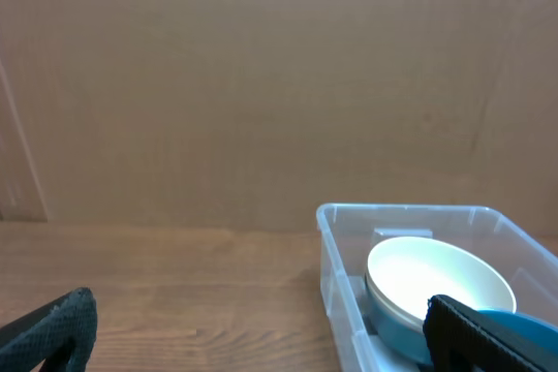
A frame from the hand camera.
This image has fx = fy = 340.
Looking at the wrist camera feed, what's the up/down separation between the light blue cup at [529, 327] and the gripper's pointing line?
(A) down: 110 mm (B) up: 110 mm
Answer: A
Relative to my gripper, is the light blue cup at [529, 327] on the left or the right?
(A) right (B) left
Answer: A
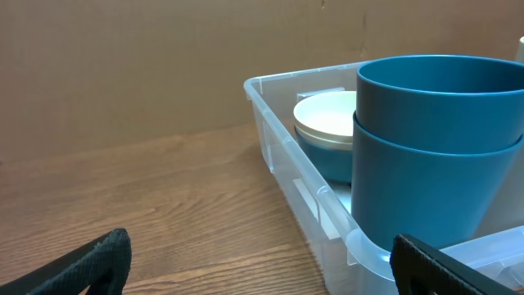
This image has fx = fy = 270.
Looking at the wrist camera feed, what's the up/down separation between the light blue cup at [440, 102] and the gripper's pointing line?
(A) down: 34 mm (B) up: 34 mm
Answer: B
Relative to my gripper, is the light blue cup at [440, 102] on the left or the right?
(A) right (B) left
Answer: A
